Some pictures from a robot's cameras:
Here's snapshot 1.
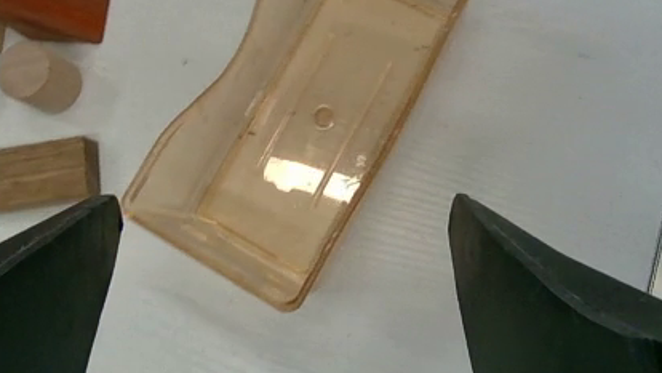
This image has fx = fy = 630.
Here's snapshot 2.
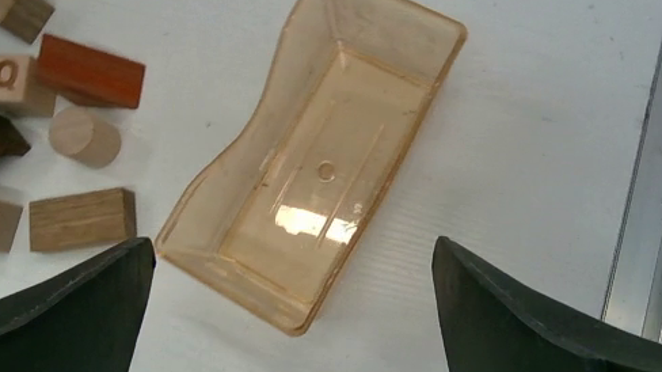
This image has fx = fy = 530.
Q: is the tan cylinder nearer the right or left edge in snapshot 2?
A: Left.
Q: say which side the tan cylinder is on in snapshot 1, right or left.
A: Left.
